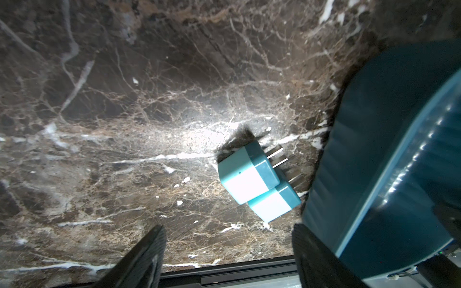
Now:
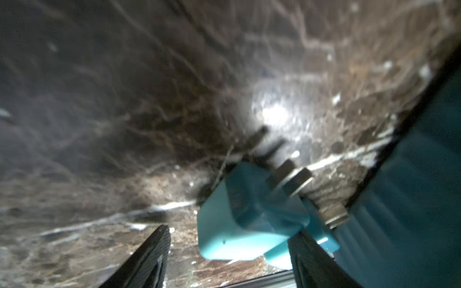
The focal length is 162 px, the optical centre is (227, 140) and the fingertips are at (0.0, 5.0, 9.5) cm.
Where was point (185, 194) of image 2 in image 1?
[203, 147]
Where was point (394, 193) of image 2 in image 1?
[330, 160]
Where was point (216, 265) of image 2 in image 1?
[212, 231]
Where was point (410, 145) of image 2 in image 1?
[334, 129]
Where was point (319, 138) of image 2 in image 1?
[282, 120]
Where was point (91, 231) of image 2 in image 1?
[141, 166]
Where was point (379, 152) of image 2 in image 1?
[322, 137]
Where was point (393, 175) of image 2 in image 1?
[329, 150]
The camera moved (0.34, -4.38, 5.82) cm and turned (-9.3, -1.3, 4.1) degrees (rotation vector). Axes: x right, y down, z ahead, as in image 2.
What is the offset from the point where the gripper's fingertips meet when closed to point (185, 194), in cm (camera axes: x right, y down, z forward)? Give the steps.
In image 1: (203, 147)
Lens distortion: small
Without the rotation = (203, 147) rotated by (9.3, 1.3, -4.1) degrees = (206, 122)
Disparity in y = 122 - 194 = -72 px
Pixels from centre = 122 - 140 = -18 px
Depth = (focal length × move down - pixels from centre × move ahead) / disparity = (162 × (-4.38) - (-18) × 5.82) / (-72) = (-709.56 - (-104.76)) / (-72) = -604.8 / (-72) = 8.4 cm
Right of the camera ≈ -2.2 cm
Down from the camera ≈ 2.6 cm
Offset = (right, down, depth) - fingertips = (-2.2, 2.6, 8.4) - (0.0, 5.0, 9.5) = (-2.2, -2.4, -1.1) cm
If I closed now, would that point be between the fingertips? no
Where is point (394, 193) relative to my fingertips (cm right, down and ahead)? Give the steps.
In image 1: (330, 160)
Lens distortion: small
Without the rotation = (330, 160) rotated by (9.3, 1.3, -4.1) degrees = (335, 126)
Disparity in y = 126 - 193 = -67 px
Pixels from centre = 126 - 140 = -14 px
Depth = (focal length × move down - pixels from centre × move ahead) / disparity = (162 × (-4.38) - (-14) × 5.82) / (-67) = (-709.56 - (-81.48)) / (-67) = -628.08 / (-67) = 9.4 cm
Right of the camera ≈ 9.7 cm
Down from the camera ≈ 2.9 cm
Offset = (right, down, depth) - fingertips = (9.7, 2.9, 9.4) - (0.0, 5.0, 9.5) = (9.7, -2.1, -0.1) cm
If I closed now, would that point be between the fingertips? no
